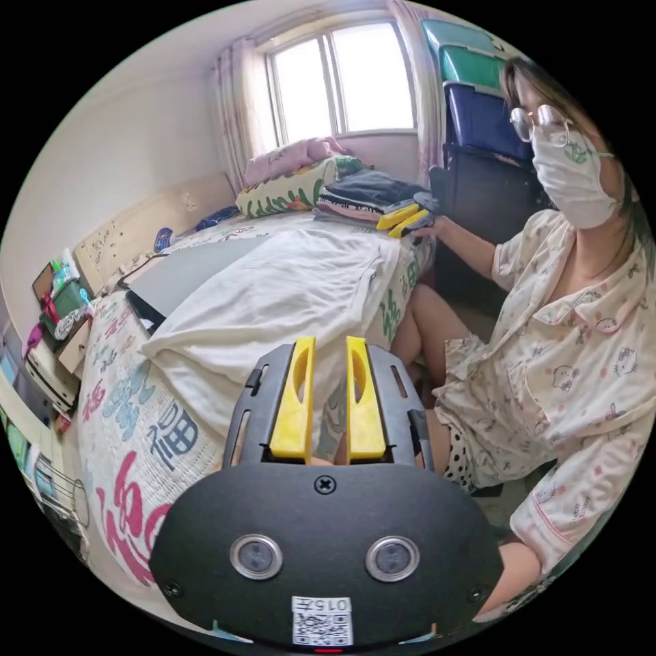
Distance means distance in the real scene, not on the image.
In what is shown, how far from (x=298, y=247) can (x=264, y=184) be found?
1361 millimetres

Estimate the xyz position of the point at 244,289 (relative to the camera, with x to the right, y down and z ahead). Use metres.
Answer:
(-0.222, -0.114, 0.446)

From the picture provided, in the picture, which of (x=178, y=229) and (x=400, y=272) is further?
(x=178, y=229)

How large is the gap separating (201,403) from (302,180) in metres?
1.51

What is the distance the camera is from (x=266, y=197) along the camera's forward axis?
52.59 inches

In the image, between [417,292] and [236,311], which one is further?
[417,292]

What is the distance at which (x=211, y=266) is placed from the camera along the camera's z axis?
623 millimetres

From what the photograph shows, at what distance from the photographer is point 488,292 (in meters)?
0.98

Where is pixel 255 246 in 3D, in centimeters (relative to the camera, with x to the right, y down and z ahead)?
(-30.9, -35.4, 68.6)

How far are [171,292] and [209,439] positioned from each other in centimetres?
59.7

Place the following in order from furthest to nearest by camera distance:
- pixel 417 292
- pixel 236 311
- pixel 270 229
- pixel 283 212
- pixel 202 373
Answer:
pixel 283 212, pixel 270 229, pixel 417 292, pixel 236 311, pixel 202 373

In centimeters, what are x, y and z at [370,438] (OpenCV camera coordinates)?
(1.4, 3.9, 6.5)

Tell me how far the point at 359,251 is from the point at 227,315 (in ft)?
1.30

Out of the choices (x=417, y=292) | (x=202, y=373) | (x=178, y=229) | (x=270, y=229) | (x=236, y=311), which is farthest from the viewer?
(x=178, y=229)

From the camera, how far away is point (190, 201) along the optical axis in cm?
183.2

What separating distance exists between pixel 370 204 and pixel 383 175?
272 mm

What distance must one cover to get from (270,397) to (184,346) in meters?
0.37

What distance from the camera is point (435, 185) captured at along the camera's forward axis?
2.538ft

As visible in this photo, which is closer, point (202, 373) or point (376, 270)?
point (202, 373)

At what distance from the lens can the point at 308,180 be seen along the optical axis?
3.623 feet

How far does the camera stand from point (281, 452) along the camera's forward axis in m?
0.06

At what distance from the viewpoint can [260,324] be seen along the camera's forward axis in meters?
0.34

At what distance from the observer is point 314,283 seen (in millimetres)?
418
